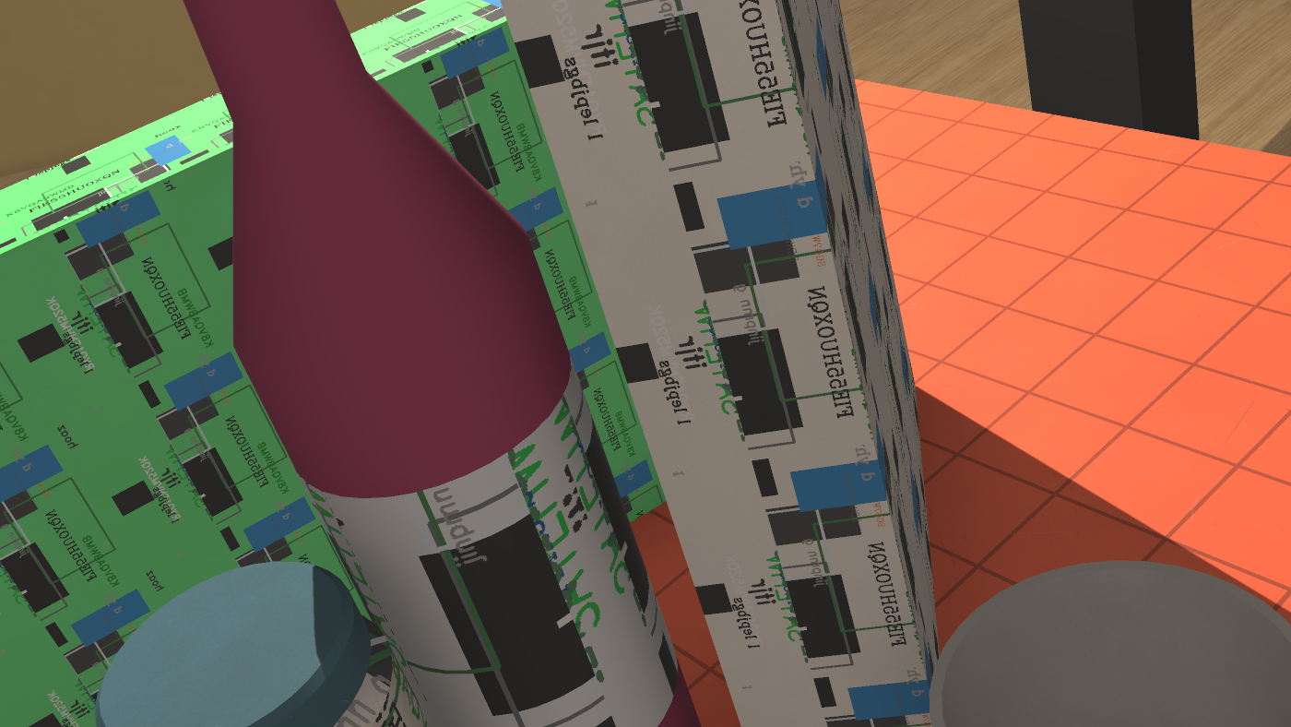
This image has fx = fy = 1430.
**Question:** Report the depth value at pixel 500,294. Use m. Number only.
**Answer:** 0.330

**Question:** What's the 3D distance pixel 779,645 to pixel 739,592 in m? Number only.
**Answer:** 0.022

**Question:** In terms of distance to the camera, which is greater: pixel 779,645 or pixel 342,336?
**Answer:** pixel 779,645

**Question:** Tell me how far into the scene pixel 739,592 sits, measured from the camera. Use m. Number only.
**Answer:** 0.374

